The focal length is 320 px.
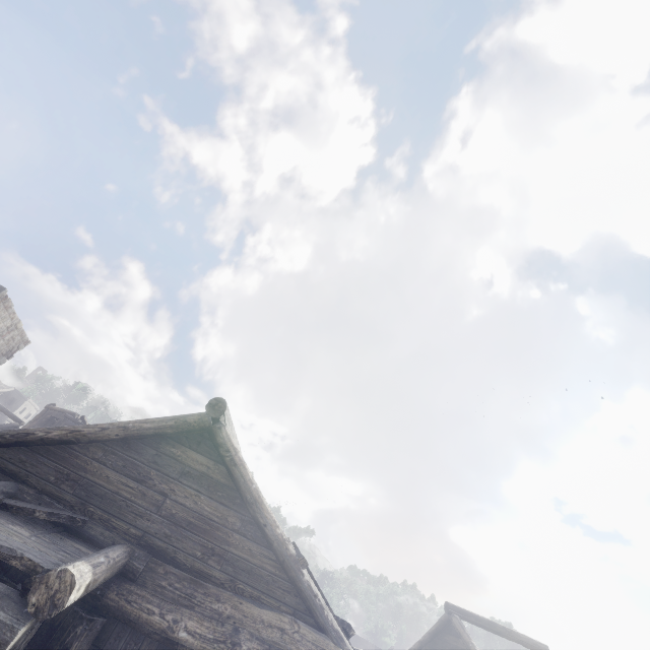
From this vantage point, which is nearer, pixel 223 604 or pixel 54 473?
pixel 223 604

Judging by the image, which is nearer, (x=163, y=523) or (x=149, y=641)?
(x=149, y=641)

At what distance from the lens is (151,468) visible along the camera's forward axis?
634 cm

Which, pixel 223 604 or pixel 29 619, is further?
pixel 223 604

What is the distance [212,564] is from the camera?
229 inches

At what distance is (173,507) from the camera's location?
610cm

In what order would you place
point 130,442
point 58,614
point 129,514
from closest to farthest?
point 58,614
point 129,514
point 130,442

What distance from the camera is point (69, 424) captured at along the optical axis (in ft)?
92.5

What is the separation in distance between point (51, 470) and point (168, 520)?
2.33m

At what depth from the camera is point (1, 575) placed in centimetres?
493

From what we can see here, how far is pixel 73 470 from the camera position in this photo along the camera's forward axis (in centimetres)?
605

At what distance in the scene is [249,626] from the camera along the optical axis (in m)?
5.37

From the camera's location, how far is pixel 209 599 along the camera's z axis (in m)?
5.46

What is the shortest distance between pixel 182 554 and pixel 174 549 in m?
0.16

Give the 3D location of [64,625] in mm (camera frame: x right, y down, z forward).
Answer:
(-3760, 4332, 4691)

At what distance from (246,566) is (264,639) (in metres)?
1.06

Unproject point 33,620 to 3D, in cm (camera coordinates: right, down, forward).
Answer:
(-307, 310, 341)

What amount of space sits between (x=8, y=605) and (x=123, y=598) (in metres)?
2.22

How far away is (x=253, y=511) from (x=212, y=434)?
171 cm

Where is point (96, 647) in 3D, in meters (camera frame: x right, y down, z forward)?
(-3.37, 4.77, 4.81)

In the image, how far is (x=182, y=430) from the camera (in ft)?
21.9

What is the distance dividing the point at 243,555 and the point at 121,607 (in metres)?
1.91

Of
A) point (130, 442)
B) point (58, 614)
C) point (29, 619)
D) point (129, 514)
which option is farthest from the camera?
point (130, 442)
